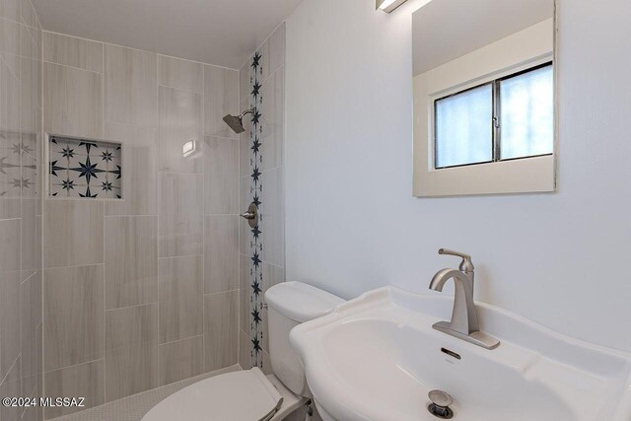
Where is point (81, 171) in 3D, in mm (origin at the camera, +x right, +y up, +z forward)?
(-1405, 237, 1898)

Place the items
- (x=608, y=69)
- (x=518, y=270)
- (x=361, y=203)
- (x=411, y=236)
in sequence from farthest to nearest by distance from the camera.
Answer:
(x=361, y=203)
(x=411, y=236)
(x=518, y=270)
(x=608, y=69)

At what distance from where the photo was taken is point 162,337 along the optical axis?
205 cm

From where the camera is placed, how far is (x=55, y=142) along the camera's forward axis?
6.00 feet

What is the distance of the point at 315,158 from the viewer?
145 centimetres

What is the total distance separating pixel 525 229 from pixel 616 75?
34 cm

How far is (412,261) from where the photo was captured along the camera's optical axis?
39.4 inches

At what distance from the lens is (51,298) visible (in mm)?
1771

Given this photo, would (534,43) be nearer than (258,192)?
Yes

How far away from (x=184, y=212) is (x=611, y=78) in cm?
211

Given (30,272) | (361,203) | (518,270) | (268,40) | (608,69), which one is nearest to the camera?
(608,69)

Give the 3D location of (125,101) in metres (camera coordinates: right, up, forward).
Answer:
(-1.16, 0.67, 1.94)

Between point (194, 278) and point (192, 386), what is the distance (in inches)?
35.6

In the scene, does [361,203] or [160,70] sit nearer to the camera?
[361,203]

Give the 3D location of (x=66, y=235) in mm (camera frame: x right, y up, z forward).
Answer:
(-1410, -140, 1792)

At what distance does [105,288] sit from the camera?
1.90m

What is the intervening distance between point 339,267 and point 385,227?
12.3 inches

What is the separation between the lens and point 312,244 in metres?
1.48

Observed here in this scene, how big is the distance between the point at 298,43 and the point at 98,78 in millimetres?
1237

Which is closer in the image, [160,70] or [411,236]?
[411,236]

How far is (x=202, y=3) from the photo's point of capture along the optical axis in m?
1.54

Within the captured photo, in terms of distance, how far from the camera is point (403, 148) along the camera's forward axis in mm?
1022

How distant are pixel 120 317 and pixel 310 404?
1.33 meters
